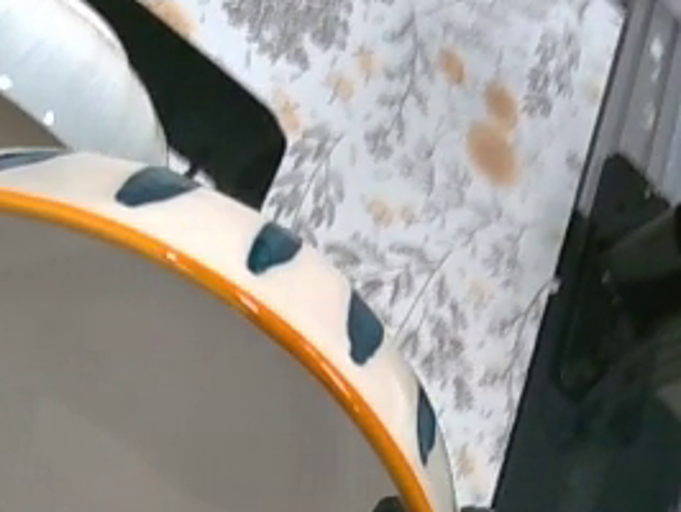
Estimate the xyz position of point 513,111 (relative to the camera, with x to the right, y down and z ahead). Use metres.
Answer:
(0.104, -0.085, 0.610)

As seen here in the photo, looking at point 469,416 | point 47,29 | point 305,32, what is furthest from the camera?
point 305,32

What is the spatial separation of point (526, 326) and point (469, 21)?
0.639 ft

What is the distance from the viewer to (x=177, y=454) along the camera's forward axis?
0.551 ft

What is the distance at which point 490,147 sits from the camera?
580 millimetres

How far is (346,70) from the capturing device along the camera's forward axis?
53.2 centimetres

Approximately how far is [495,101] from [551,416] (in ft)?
0.636

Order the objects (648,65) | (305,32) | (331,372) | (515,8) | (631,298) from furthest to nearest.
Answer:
(648,65), (515,8), (631,298), (305,32), (331,372)

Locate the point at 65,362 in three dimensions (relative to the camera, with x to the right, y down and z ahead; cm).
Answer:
(-4.3, 1.7, 16.2)

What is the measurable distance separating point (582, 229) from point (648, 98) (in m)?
0.174

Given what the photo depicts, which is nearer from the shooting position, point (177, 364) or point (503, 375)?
point (177, 364)

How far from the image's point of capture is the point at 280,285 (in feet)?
0.395

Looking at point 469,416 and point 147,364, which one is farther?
point 469,416

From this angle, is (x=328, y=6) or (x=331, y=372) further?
(x=328, y=6)

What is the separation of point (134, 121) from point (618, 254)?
0.367m

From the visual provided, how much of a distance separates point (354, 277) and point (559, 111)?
0.772 feet

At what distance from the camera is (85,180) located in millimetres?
122

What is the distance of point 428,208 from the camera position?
1.728 ft

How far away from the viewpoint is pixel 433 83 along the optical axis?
57.3 centimetres

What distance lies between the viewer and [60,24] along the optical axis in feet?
0.914

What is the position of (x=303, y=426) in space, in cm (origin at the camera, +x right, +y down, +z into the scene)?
(-0.5, 2.6, 15.3)

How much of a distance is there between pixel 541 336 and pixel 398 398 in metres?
0.429

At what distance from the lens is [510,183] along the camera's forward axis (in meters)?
0.579
